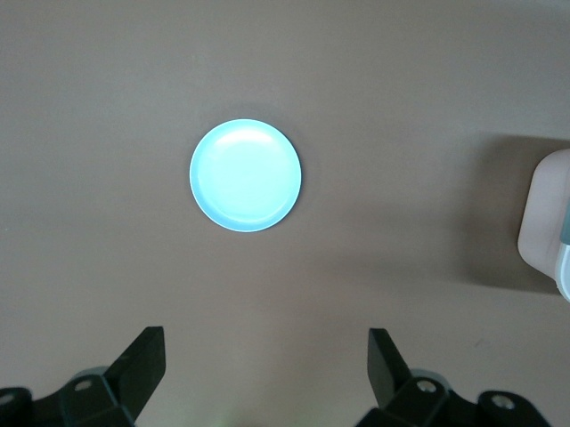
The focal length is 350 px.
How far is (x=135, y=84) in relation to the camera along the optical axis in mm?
569

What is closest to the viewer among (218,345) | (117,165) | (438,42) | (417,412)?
(417,412)

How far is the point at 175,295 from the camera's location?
63.0 centimetres

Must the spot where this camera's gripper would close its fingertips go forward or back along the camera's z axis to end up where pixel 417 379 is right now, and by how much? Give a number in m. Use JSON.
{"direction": "back", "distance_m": 0.052}

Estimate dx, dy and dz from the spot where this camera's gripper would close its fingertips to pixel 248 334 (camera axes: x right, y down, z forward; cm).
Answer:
(-6.3, 15.5, 47.2)

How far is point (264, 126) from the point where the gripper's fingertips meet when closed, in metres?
0.446

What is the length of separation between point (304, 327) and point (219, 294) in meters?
0.165

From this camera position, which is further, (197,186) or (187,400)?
(187,400)

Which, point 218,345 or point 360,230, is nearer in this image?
point 360,230

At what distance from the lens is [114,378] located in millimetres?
114

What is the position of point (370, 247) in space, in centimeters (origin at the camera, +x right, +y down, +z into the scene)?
(14.2, 5.3, 59.6)

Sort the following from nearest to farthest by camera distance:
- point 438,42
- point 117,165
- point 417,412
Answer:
1. point 417,412
2. point 438,42
3. point 117,165

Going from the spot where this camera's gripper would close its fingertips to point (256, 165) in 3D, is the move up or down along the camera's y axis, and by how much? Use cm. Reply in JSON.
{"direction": "up", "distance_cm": 14.9}

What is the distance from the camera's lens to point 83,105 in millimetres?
579

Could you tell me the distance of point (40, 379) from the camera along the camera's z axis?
0.675 metres

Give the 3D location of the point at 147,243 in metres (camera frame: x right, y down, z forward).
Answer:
(-0.251, 0.047, 0.615)

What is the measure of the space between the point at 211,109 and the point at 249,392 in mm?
524

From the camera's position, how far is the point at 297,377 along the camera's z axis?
646 mm

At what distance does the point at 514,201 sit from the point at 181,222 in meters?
0.567

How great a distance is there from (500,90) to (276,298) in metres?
0.505

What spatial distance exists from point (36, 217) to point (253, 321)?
434 millimetres

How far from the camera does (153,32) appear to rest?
553 millimetres

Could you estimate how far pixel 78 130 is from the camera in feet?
1.924

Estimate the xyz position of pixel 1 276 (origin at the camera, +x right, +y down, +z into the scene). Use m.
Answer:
(-0.535, 0.110, 0.640)

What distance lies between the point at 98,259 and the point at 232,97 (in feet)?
1.242

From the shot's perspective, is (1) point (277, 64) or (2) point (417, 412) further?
(1) point (277, 64)

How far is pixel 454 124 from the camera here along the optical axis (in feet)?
1.820
